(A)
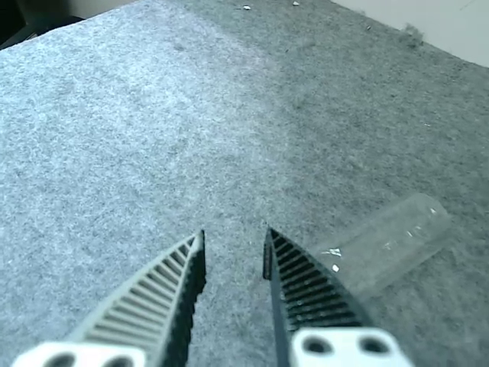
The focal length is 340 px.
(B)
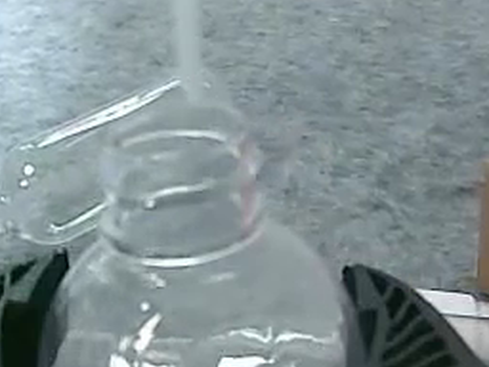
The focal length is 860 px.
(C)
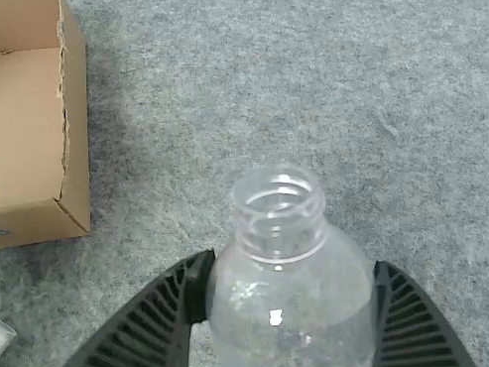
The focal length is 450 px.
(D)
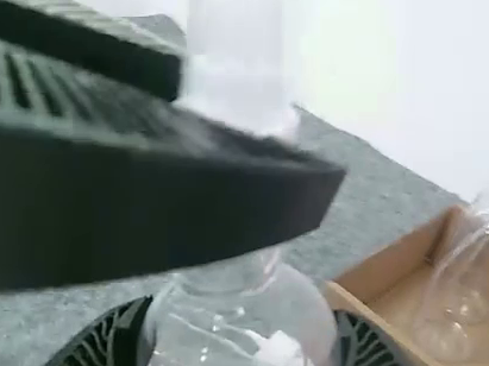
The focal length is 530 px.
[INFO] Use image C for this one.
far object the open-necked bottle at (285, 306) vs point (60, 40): Point (60, 40).
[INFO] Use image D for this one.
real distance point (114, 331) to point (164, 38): 62.0 centimeters.
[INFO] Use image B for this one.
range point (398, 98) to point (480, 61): 4.9 centimeters.
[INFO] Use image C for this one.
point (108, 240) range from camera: 27.9 centimeters.
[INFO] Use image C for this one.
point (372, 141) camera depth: 31.0 centimeters.
